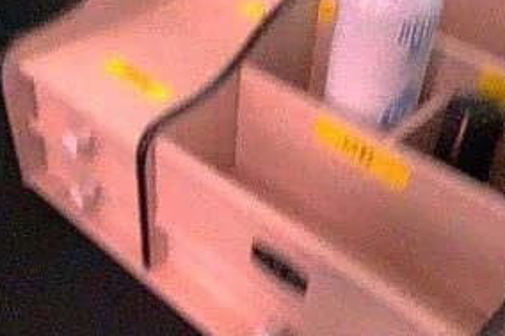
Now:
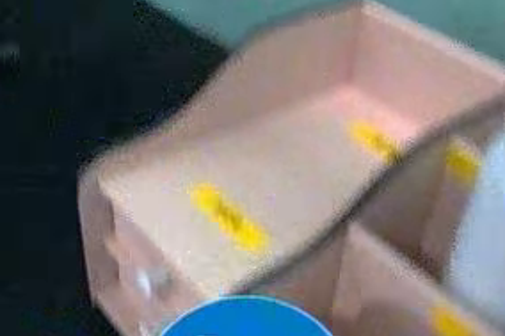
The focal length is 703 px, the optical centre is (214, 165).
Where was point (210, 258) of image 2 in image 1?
[127, 113]
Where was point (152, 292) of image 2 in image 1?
[78, 153]
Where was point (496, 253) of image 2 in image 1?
[360, 63]
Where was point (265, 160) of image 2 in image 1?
[167, 35]
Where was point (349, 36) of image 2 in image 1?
out of view
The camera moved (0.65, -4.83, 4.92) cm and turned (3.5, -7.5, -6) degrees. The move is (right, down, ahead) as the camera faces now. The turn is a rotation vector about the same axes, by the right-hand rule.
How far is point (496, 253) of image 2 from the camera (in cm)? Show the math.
Match in image 1: (360, 63)
Lens distortion: small
With the camera's turn undone = (360, 63) rotated by (-3.5, 7.5, 6) degrees = (466, 125)
Parallax in y = 125 − 253 = -128 px
Pixels from centre = 125 − 165 = -40 px
Depth = (focal length × move down − pixels from centre × move ahead) ÷ parallax = (703 × (-4.83) − (-40) × 4.92) ÷ (-128) = (-3395.49 − (-196.8)) ÷ (-128) = -3198.69 ÷ (-128) = 25.0 cm
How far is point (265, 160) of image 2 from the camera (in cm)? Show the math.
Match in image 1: (167, 35)
Lens distortion: small
With the camera's turn undone = (167, 35) rotated by (-3.5, 7.5, 6) degrees = (271, 79)
Parallax in y = 79 − 160 = -81 px
Pixels from centre = 79 − 165 = -86 px
Depth = (focal length × move down − pixels from centre × move ahead) ÷ parallax = (703 × (-4.83) − (-86) × 4.92) ÷ (-81) = (-3395.49 − (-423.12)) ÷ (-81) = -2972.37 ÷ (-81) = 36.7 cm
